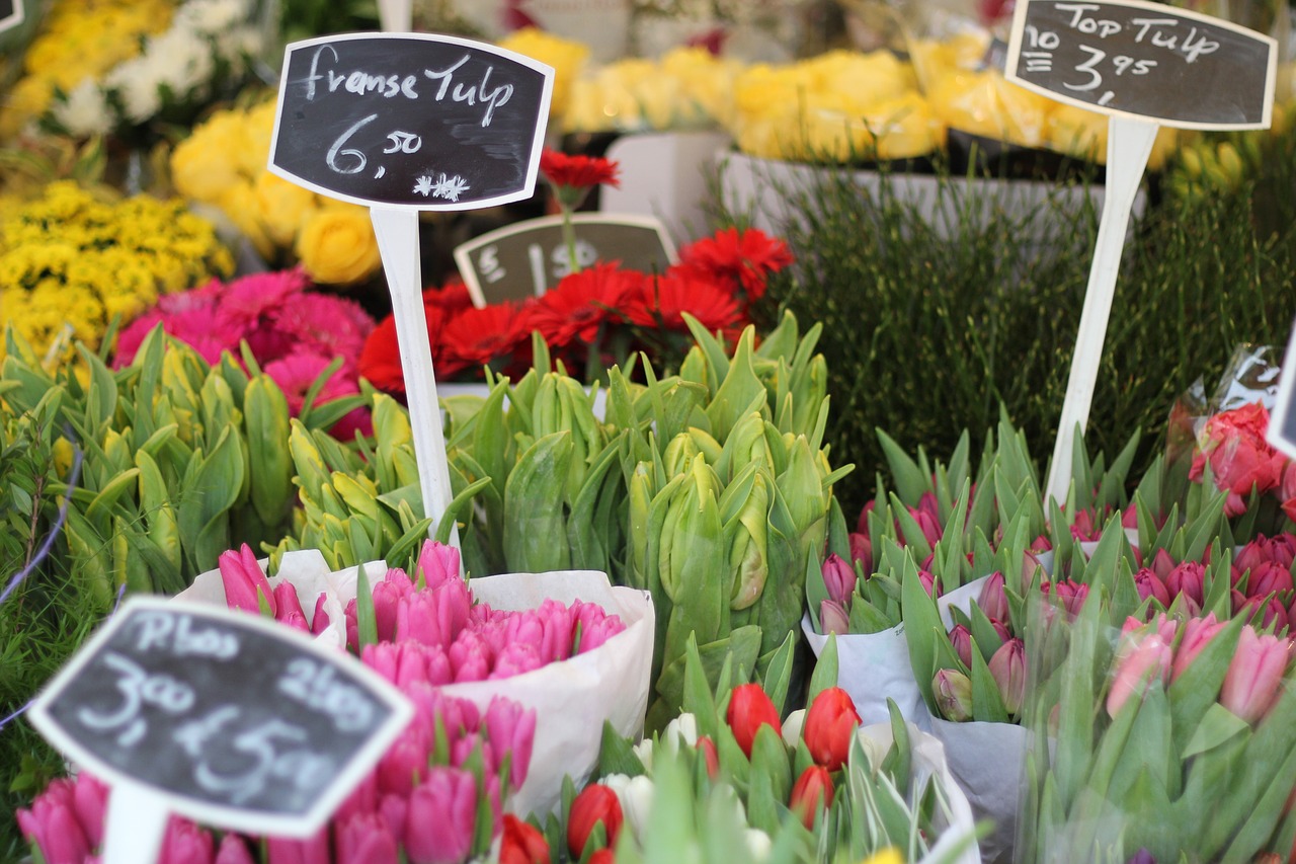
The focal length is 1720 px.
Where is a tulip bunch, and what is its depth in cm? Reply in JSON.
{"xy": [429, 623], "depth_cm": 110.6}
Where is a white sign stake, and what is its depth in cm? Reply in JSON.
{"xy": [1100, 287], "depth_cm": 141.5}
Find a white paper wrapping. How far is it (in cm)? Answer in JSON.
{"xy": [540, 691], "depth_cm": 105.5}
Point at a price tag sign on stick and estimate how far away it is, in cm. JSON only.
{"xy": [410, 166], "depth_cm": 124.2}
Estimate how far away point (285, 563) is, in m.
1.232
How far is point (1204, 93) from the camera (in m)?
1.424
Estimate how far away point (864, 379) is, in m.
1.740
